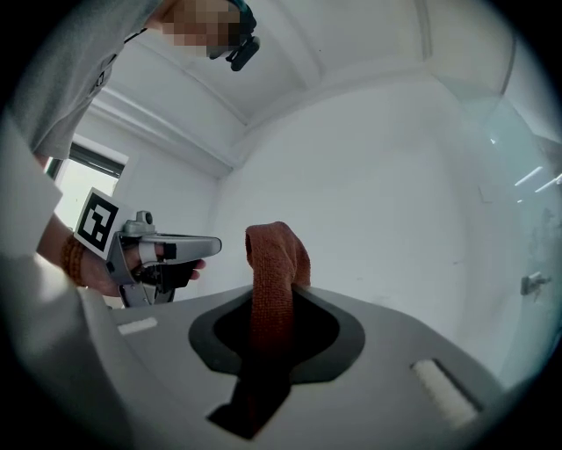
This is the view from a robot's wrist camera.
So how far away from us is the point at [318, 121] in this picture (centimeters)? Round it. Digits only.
94
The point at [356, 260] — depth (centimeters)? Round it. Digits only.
58
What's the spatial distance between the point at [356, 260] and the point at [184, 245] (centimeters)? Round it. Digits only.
67
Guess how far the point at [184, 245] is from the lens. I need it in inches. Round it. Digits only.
5
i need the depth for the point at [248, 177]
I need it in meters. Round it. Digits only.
1.25
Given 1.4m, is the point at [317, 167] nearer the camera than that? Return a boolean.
true
